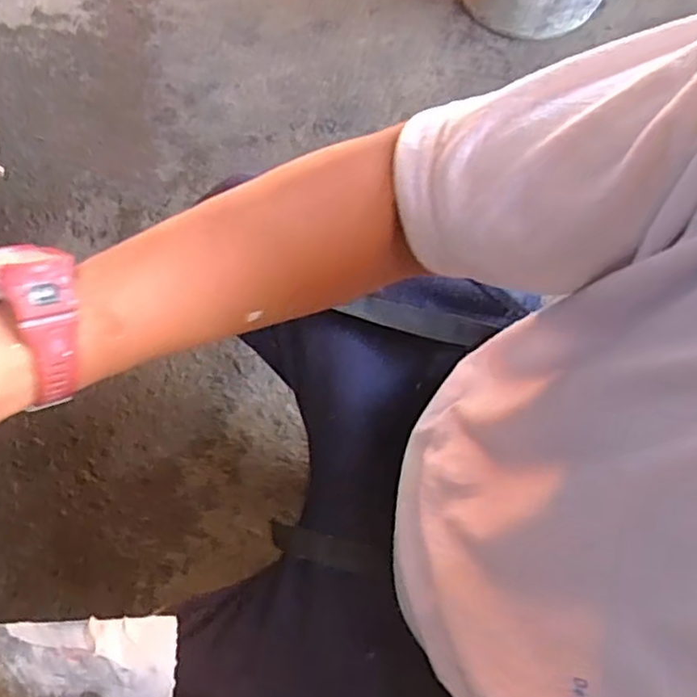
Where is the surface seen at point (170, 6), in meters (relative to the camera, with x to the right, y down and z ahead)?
(-0.326, -0.618, 1.126)

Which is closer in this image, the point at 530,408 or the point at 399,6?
the point at 530,408

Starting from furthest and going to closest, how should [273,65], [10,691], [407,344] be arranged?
1. [273,65]
2. [407,344]
3. [10,691]

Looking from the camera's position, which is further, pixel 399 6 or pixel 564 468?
pixel 399 6

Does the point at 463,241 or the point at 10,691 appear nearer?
the point at 463,241

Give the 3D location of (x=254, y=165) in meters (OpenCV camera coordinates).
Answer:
(-0.163, -0.303, 1.057)

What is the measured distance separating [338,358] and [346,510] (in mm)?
140

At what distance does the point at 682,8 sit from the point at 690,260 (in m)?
1.099

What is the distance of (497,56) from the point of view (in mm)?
1153

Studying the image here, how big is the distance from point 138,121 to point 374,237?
86.8 centimetres

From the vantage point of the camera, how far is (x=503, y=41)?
1.185 m

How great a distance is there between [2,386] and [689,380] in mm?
289

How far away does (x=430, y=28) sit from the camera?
117.0 centimetres

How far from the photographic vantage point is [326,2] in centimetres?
116.5

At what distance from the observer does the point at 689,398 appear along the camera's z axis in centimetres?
28.0

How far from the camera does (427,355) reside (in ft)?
1.980

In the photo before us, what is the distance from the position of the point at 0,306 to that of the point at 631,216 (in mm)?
281

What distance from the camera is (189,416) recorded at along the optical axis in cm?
91.4

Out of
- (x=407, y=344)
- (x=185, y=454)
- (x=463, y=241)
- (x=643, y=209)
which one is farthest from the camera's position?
(x=185, y=454)

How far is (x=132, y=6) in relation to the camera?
1116 millimetres

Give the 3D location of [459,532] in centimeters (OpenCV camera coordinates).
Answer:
(7.0, 12.4, 45.4)

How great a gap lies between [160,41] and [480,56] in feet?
1.810

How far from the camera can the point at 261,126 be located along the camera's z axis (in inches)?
42.51
